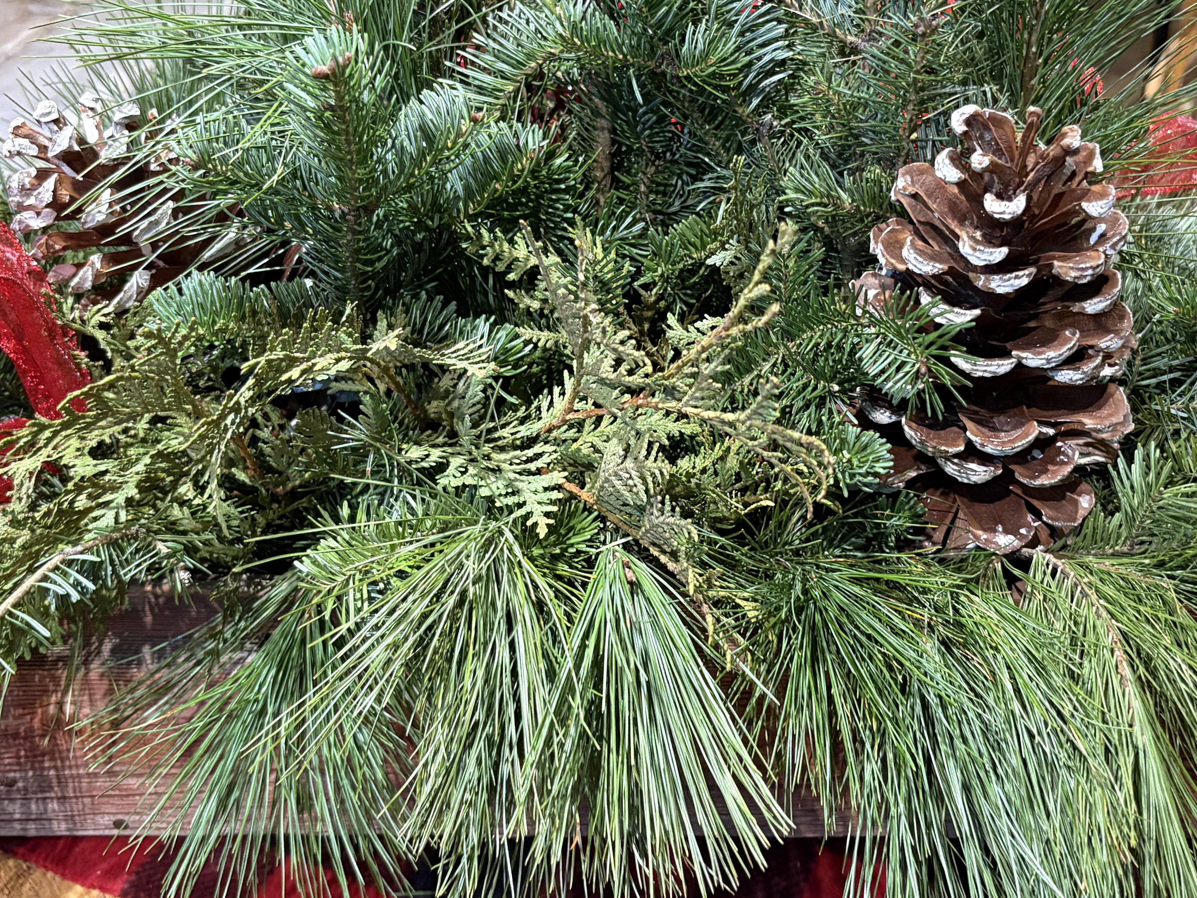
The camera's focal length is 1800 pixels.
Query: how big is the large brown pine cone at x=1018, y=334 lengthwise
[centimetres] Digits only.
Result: 12.5
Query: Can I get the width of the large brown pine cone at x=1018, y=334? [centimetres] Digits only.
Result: 7.8
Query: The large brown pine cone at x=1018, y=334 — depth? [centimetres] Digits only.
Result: 52.7
